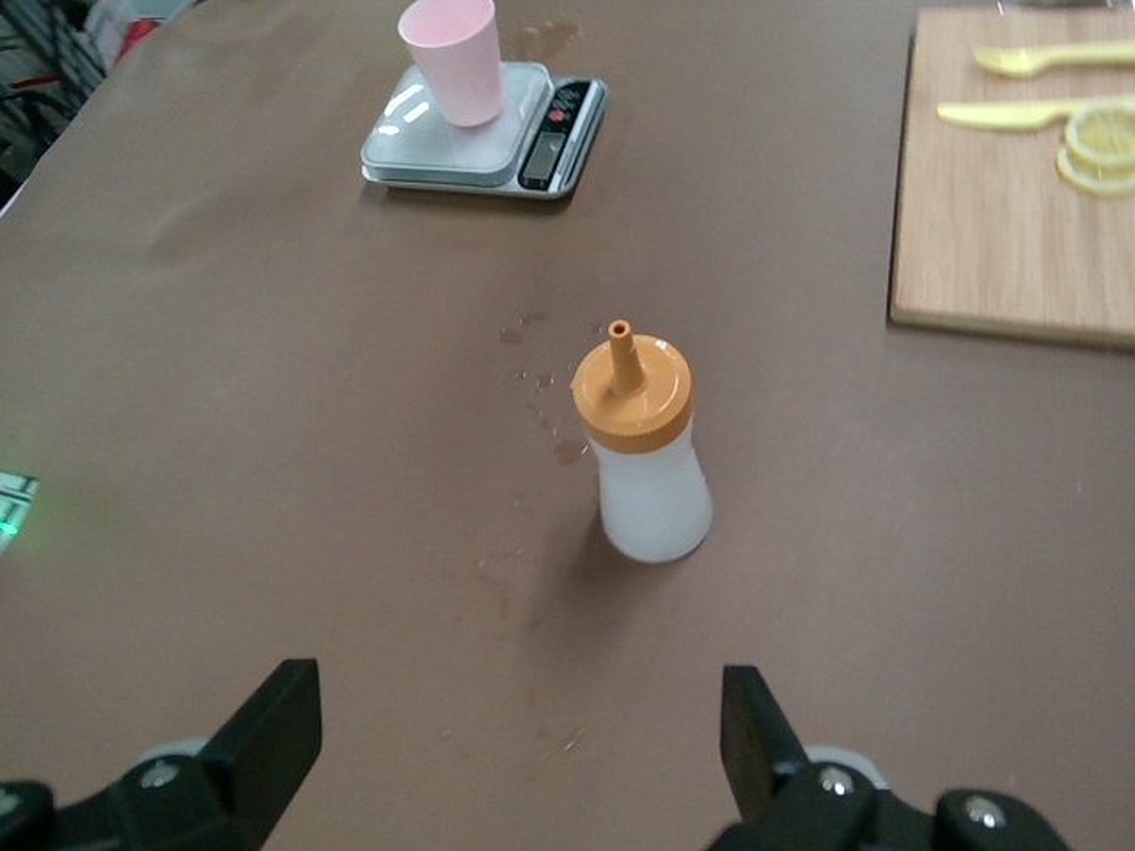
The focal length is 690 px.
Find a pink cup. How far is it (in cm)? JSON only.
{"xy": [451, 39], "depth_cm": 54.1}
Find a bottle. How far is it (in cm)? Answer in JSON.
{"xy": [632, 389], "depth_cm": 30.1}
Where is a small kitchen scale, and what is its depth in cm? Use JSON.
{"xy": [529, 151], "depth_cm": 59.2}
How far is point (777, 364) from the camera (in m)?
0.480
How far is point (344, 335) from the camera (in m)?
0.562
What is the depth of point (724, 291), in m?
0.516
